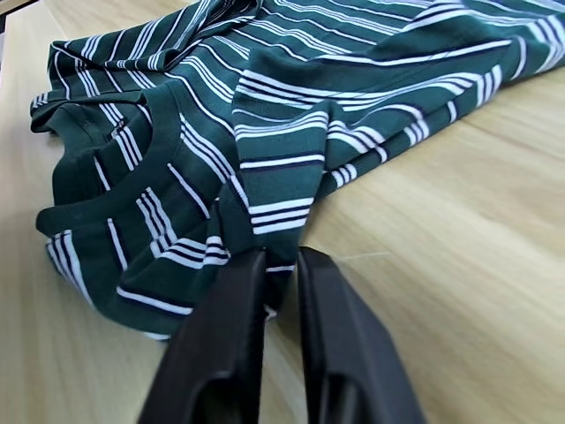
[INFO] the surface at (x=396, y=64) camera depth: 13.0 cm.
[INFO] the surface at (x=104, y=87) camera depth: 21.0 cm.
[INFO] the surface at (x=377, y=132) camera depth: 11.0 cm.
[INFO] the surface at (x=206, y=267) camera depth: 10.0 cm.
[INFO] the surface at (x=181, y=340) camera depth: 6.0 cm.
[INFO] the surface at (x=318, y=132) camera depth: 10.9 cm.
